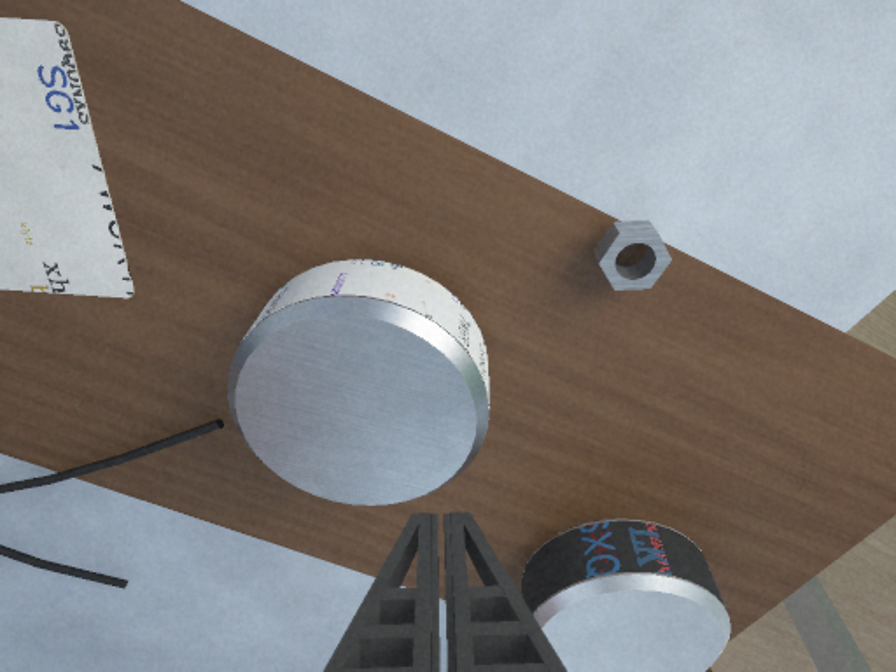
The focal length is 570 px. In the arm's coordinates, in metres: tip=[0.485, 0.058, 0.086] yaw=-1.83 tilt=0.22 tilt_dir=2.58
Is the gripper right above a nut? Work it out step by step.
Nut: at (639, 270)
Going straight down, the gripper lands at: (453, 336)
Gap right in the picture ≈ 0.058 m
Gap up in the picture ≈ 0.011 m
Picture right, in the arm's axes = (cos(yaw), sin(yaw)) = (cos(-1.83), sin(-1.83)) = (-0.256, -0.967)
Picture up, in the arm's axes = (-sin(yaw), cos(yaw)) = (0.967, -0.256)
Move = gap right × picture right + gap up × picture up = 0.058 × (-0.256, -0.967) + 0.011 × (0.967, -0.256) = (-0.004, -0.059) m
Goal = tip + move = (0.485, 0.058) + (-0.004, -0.059) = (0.481, -0.001) m
Length of the move = √((-0.004)² + (-0.059)²) = 0.059 m
Lined up (within 0.02 m)? 0.059 ≥ 0.02, so no
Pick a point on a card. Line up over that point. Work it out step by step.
Card: at (53, 172)
Going straight down, the gripper lands at: (453, 336)
Gap right in the picture ≈ -0.127 m
Gap up in the picture ≈ 0.040 m
Picture right, in the arm's axes = (cos(yaw), sin(yaw)) = (cos(-1.83), sin(-1.83)) = (-0.256, -0.967)
Picture up, in the arm's axes = (-sin(yaw), cos(yaw)) = (0.967, -0.256)
Move = gap right × picture right + gap up × picture up = -0.127 × (-0.256, -0.967) + 0.040 × (0.967, -0.256) = (0.071, 0.113) m
Goal = tip + move = (0.485, 0.058) + (0.071, 0.113) = (0.556, 0.171) m
Length of the move = √(0.071² + 0.113²) = 0.133 m
Lined up before the move (within 0.02 m)? 0.133 ≥ 0.02, so no
